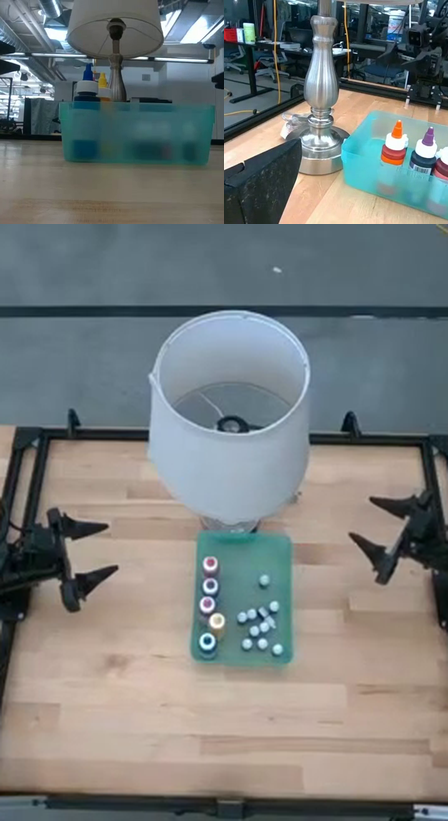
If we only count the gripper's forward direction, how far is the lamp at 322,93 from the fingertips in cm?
21.7
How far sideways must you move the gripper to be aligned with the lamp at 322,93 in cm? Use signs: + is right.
-6.8
